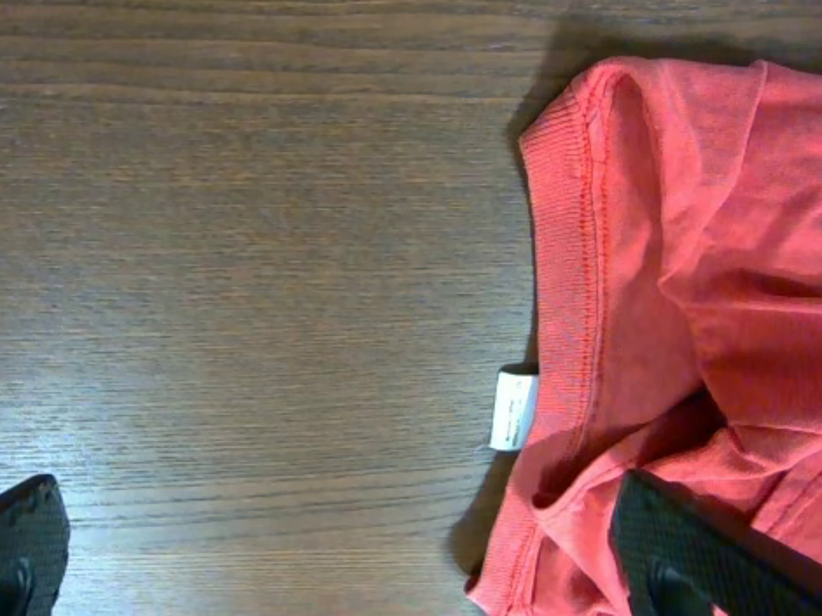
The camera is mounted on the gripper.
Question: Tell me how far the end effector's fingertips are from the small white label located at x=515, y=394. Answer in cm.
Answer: 13

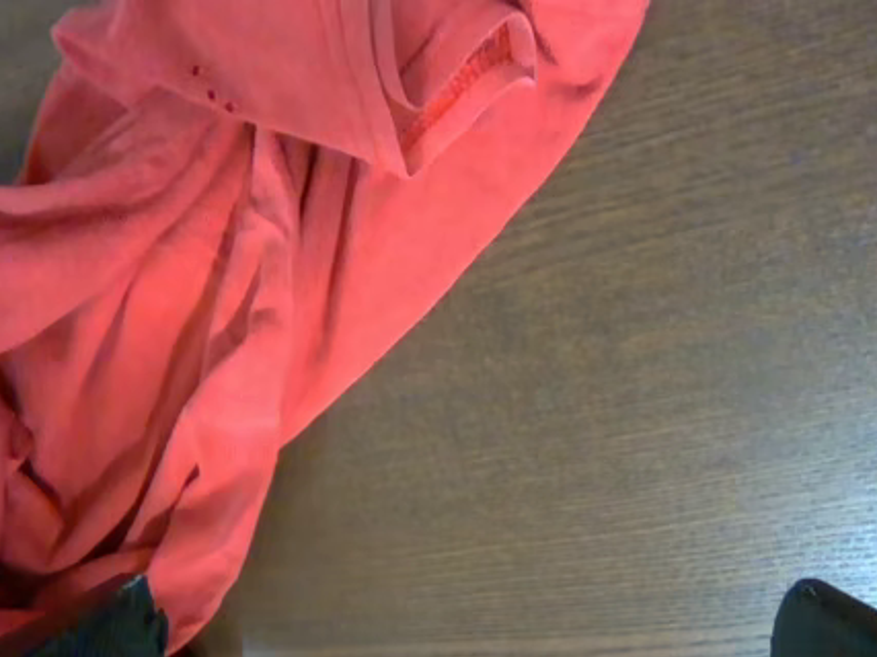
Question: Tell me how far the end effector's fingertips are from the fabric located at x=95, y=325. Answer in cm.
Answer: 24

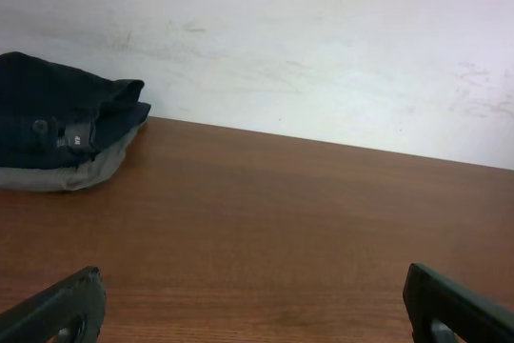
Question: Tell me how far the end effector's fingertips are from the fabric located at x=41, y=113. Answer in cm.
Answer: 39

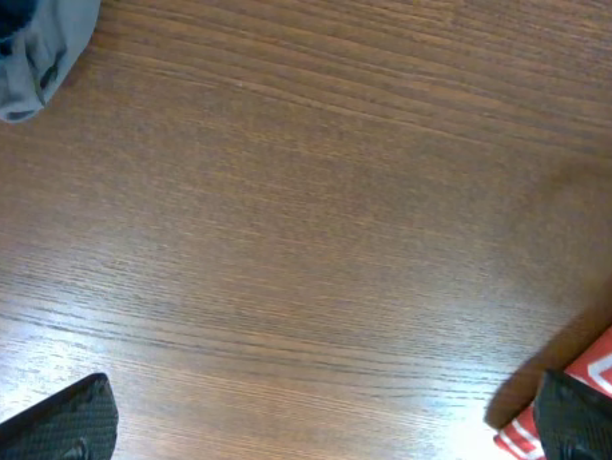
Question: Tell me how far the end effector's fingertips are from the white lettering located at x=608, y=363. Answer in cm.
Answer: 23

